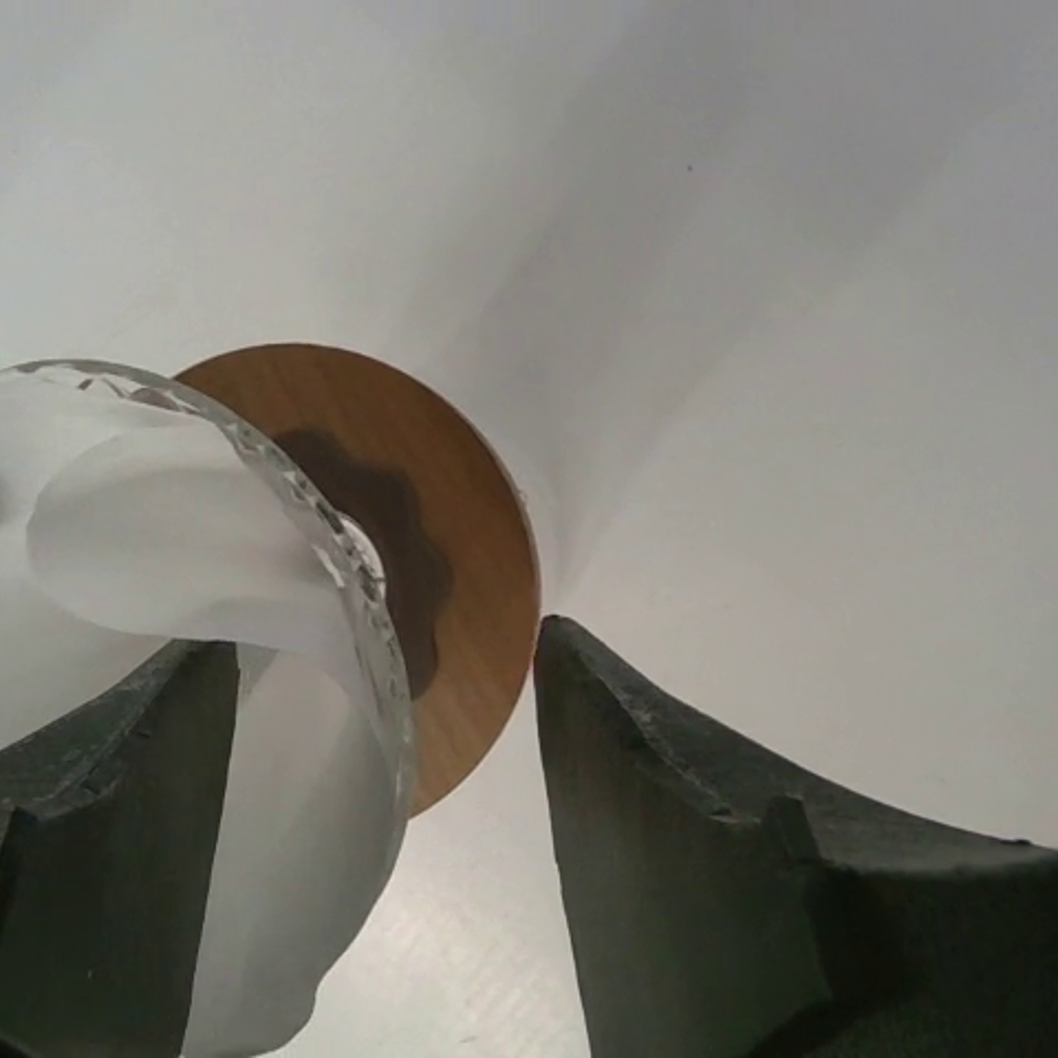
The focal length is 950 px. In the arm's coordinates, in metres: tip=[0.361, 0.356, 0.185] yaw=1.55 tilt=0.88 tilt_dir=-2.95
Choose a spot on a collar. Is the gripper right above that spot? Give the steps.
Collar: at (470, 554)
Where the gripper would land: (386, 637)
Gap right in the image ≈ 0.008 m
Gap up in the image ≈ 0.011 m
Image right, in the arm's axes = (cos(yaw), sin(yaw)) = (cos(1.55), sin(1.55)) = (0.021, 1.000)
Image up, in the arm's axes = (-sin(yaw), cos(yaw)) = (-1.000, 0.021)
Move = gap right * image right + gap up * image up = 0.008 * (0.021, 1.000) + 0.011 * (-1.000, 0.021) = (-0.011, 0.008) m
Target = tip + move = (0.361, 0.356) + (-0.011, 0.008) = (0.350, 0.364) m
Distance to move = sqrt((-0.011)^2 + 0.008^2) = 0.014 m
Lined up (within 0.02 m)? 0.014 < 0.02, so yes
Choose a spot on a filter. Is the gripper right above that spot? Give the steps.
Filter: at (117, 532)
Where the gripper would land: (386, 637)
Gap right in the image ≈ -0.033 m
Gap up in the image ≈ 0.016 m
Image right, in the arm's axes = (cos(yaw), sin(yaw)) = (cos(1.55), sin(1.55)) = (0.021, 1.000)
Image up, in the arm's axes = (-sin(yaw), cos(yaw)) = (-1.000, 0.021)
Move = gap right * image right + gap up * image up = -0.033 * (0.021, 1.000) + 0.016 * (-1.000, 0.021) = (-0.017, -0.033) m
Target = tip + move = (0.361, 0.356) + (-0.017, -0.033) = (0.344, 0.323) m
Distance to move = sqrt((-0.017)^2 + (-0.033)^2) = 0.037 m
Lined up (within 0.02 m)? 0.037 >= 0.02, so no
